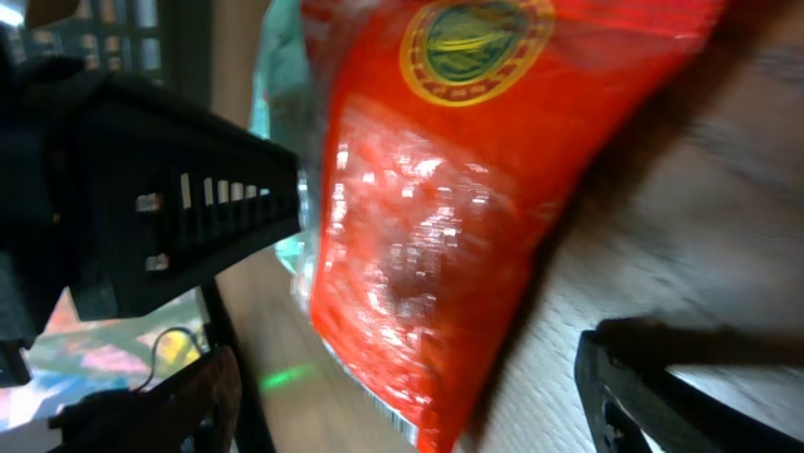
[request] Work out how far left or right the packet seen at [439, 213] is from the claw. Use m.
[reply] 0.009 metres to the right
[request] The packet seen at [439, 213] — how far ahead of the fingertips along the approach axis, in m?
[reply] about 0.008 metres
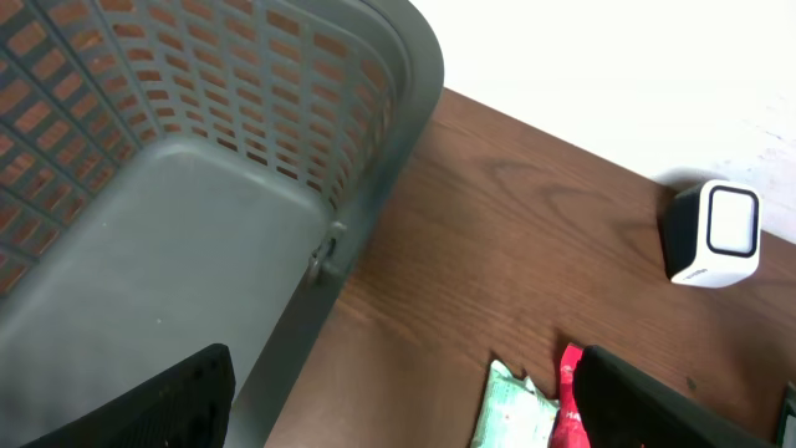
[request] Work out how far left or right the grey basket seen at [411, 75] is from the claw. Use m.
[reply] 0.006 metres to the right
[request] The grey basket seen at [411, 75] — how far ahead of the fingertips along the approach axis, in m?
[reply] about 0.168 metres
